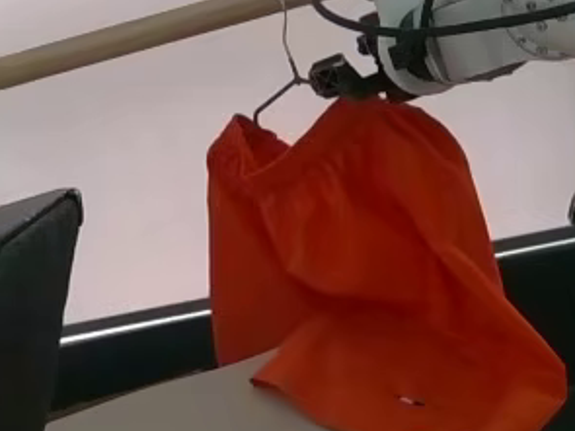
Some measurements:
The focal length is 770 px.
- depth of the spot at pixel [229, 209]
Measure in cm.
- 72.4 centimeters
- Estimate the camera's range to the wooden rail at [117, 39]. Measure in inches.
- 25.7 inches
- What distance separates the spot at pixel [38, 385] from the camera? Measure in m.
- 0.086 meters
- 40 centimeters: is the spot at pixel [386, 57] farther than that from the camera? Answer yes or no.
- Yes
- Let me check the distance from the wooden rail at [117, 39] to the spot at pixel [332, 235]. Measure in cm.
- 24.9 centimeters
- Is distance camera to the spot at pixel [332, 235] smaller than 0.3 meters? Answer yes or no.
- No
